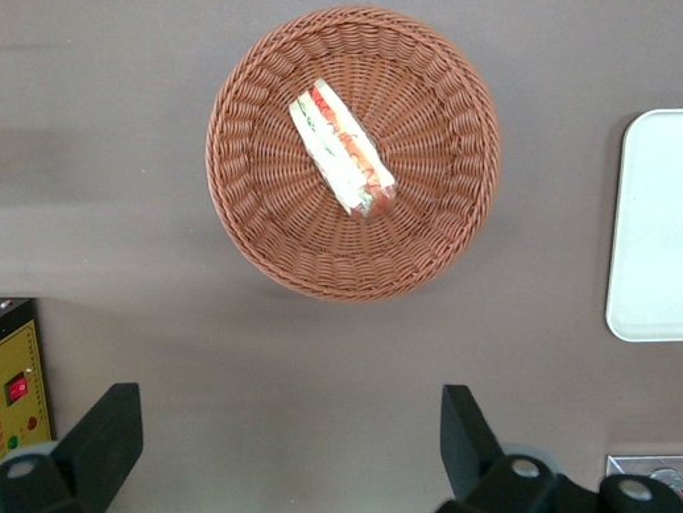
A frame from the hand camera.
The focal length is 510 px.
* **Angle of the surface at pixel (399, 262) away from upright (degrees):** 34 deg
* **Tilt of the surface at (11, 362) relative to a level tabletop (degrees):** 88 deg
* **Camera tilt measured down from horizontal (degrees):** 75 deg
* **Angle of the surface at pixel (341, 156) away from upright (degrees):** 49 deg
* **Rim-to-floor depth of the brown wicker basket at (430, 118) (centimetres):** 4cm
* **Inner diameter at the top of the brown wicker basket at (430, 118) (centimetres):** 27cm
